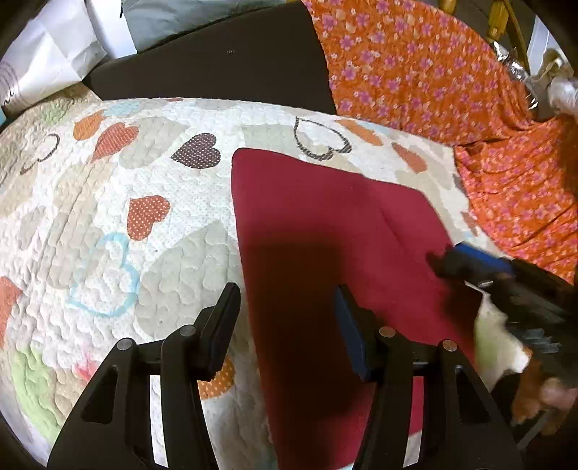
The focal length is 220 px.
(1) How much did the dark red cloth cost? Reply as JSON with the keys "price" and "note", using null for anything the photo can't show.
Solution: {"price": null, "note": "The photo can't show what the cloth cost."}
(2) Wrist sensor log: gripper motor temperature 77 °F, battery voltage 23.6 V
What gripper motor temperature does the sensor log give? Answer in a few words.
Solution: 77 °F
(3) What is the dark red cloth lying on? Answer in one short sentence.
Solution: The dark red cloth is lying on a pale patterned fabric.
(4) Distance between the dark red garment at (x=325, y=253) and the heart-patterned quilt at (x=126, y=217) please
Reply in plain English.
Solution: 8.6 inches or so.
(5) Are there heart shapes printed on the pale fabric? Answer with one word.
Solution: Yes
